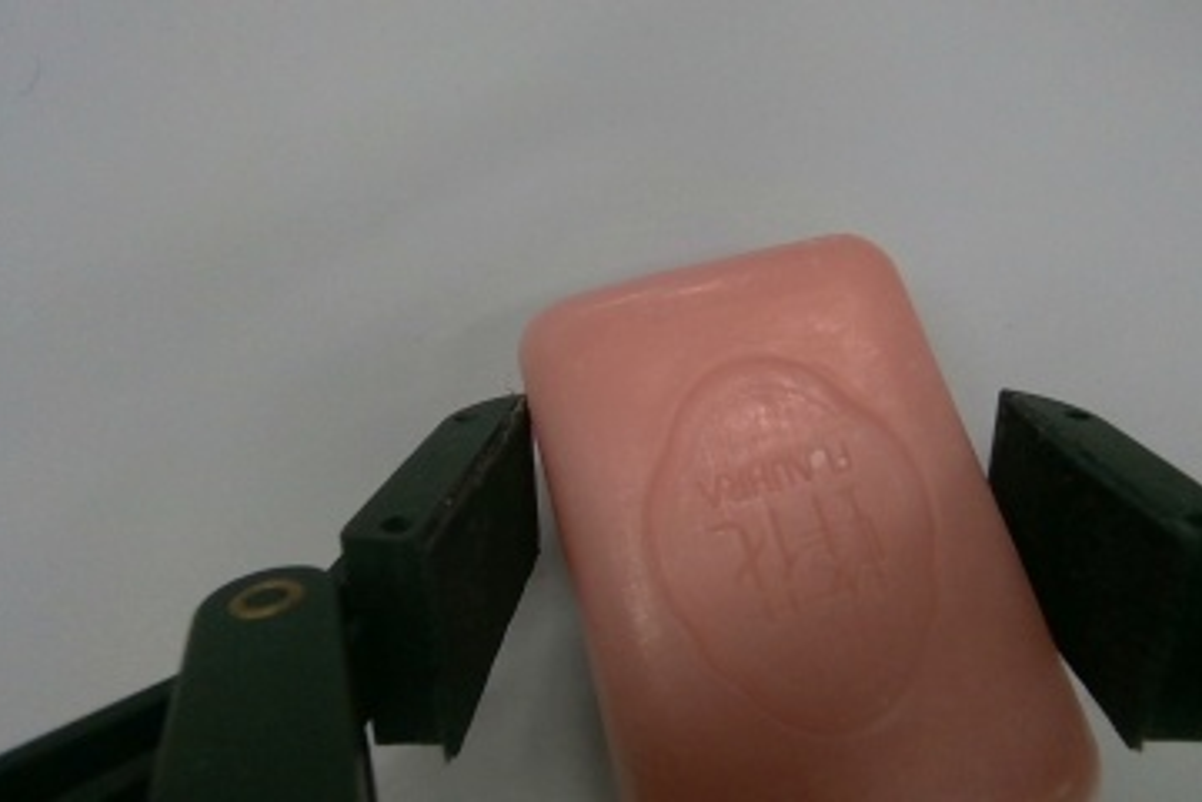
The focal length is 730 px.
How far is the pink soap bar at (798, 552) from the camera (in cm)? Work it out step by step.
Physical size ≈ 5.1 cm
Endpoints: (581, 605), (993, 506)
Apparent size = sqrt((993 - 581)^2 + (605 - 506)^2) = 424 px
Depth = focal length * physical size / apparent size = 730 * 5.1 / 424 = 8.8 cm
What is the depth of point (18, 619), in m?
0.11
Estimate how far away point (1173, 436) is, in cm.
11.7
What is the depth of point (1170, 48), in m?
0.14
